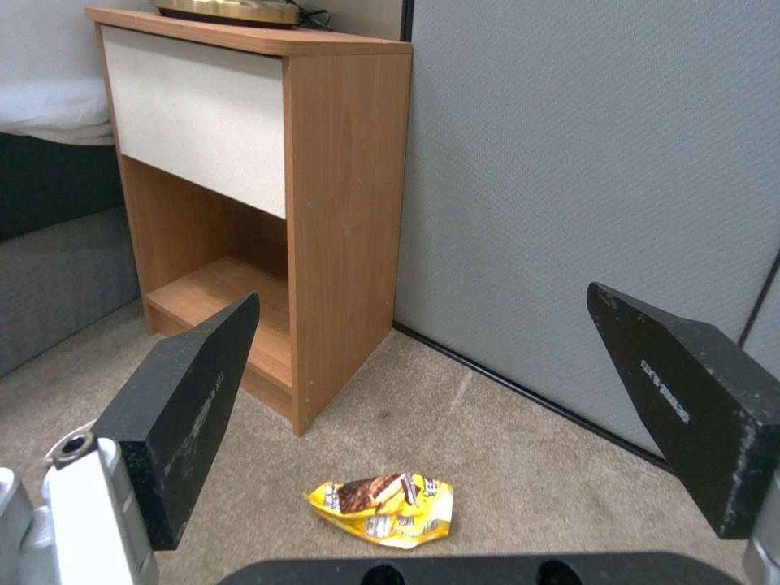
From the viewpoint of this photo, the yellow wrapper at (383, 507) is 507 mm away.
